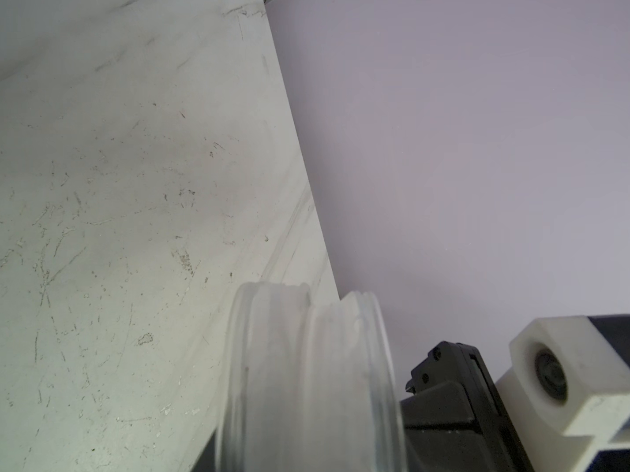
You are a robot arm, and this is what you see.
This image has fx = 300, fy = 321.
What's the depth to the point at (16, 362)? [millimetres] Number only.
204
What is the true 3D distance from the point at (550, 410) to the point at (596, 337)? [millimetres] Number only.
31
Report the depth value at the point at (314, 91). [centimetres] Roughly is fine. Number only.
64
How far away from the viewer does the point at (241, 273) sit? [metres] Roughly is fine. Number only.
0.41
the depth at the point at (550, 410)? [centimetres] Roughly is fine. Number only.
12
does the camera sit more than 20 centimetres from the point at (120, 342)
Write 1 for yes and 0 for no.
1
